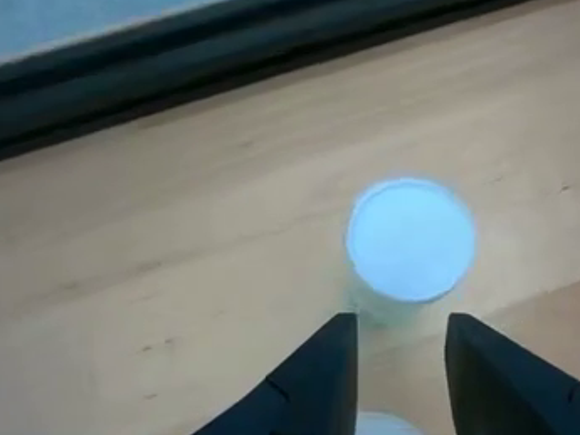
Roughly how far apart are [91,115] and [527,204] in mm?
146

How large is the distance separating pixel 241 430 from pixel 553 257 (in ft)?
0.452

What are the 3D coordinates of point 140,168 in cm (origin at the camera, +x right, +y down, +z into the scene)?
(-4.8, -1.6, 18.6)

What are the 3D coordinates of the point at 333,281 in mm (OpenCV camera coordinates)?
(14, 20, 170)

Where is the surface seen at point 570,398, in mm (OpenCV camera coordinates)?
(36, 23, 65)

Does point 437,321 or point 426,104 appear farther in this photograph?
point 426,104

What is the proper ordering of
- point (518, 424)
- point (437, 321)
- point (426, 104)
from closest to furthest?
point (518, 424)
point (437, 321)
point (426, 104)

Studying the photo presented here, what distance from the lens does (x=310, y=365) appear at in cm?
8.0

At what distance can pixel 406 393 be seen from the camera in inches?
6.21

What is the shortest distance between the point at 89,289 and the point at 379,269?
10.7 centimetres

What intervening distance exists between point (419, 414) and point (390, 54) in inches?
4.77

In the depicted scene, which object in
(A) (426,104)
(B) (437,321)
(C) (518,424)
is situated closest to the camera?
(C) (518,424)

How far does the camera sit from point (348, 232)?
0.108 metres

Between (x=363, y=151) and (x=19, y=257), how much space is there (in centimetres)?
11.5

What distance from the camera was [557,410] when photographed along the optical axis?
6.2 centimetres

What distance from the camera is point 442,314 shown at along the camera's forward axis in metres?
0.164

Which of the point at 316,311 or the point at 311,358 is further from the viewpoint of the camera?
the point at 316,311

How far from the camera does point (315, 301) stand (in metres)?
0.168

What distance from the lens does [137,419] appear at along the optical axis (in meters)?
0.163

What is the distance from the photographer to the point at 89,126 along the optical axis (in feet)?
0.625

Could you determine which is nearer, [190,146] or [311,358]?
[311,358]

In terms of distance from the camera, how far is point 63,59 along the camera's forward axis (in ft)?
0.591
